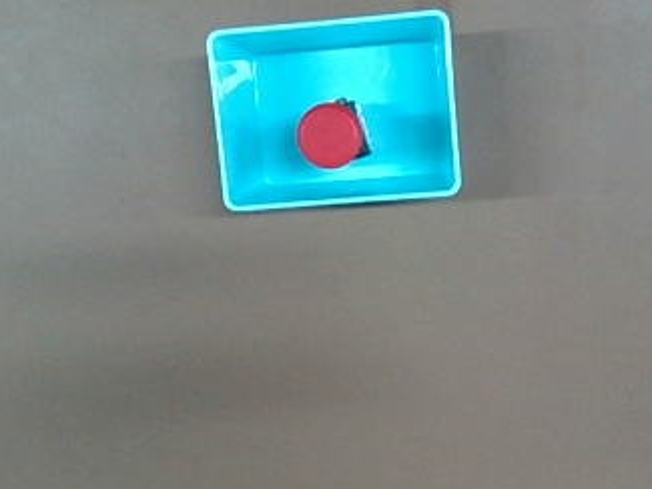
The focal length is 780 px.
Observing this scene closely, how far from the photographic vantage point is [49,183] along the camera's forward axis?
56.5cm

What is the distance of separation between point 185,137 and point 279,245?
9.9 centimetres

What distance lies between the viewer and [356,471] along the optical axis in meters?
0.565

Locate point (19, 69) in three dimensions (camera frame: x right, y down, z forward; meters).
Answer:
(-0.212, -0.122, 0.555)

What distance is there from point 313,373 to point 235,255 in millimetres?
101

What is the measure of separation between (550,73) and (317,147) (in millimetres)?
170

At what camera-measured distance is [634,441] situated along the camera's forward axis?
0.532m

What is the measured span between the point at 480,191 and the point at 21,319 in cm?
34.4

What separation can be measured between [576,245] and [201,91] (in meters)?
0.276

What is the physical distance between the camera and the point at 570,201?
512mm

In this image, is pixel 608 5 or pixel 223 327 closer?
pixel 608 5

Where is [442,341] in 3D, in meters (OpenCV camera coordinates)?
(0.082, 0.068, 0.541)

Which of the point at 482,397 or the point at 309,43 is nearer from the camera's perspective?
the point at 309,43

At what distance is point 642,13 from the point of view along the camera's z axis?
1.597ft

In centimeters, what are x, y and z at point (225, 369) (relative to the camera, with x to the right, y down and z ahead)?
(-7.1, 9.0, 56.7)

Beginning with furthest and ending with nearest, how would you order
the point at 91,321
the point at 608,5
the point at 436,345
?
the point at 91,321
the point at 436,345
the point at 608,5

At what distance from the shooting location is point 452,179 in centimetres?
46.5

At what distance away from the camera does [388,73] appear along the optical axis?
518mm

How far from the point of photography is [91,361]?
0.582 m

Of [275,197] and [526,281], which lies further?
[526,281]

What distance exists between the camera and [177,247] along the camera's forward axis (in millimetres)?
558

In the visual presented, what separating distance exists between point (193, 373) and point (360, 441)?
0.425ft

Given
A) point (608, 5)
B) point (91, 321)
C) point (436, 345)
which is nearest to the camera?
point (608, 5)
